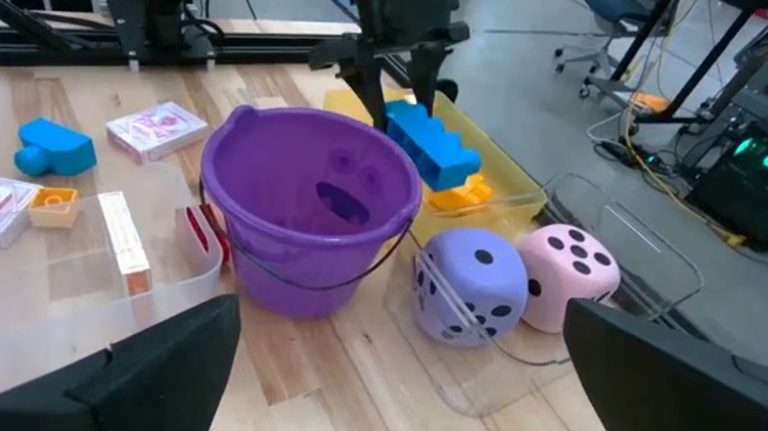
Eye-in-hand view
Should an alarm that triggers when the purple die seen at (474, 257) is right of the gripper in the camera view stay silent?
no
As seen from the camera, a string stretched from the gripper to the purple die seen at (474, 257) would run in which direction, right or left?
right
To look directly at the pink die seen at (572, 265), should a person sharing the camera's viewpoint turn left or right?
right
